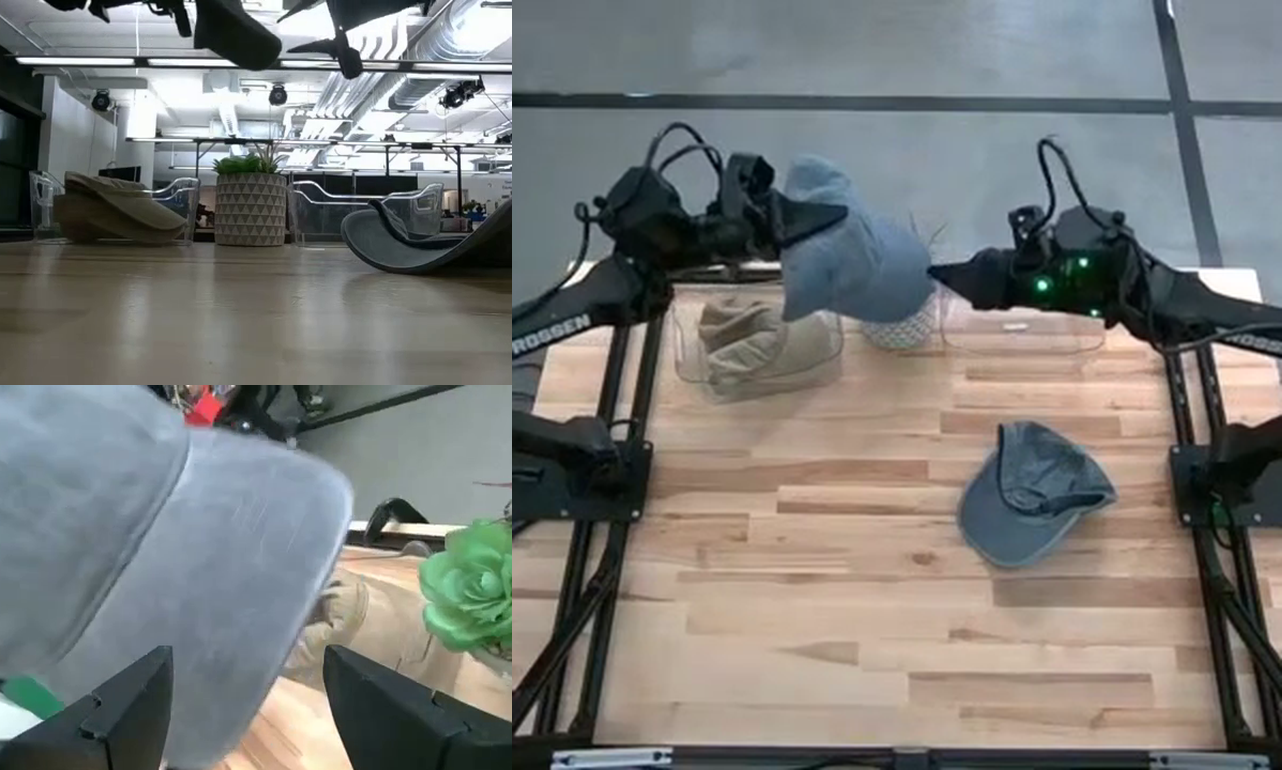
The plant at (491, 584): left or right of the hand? right
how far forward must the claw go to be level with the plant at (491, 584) 5.3 inches
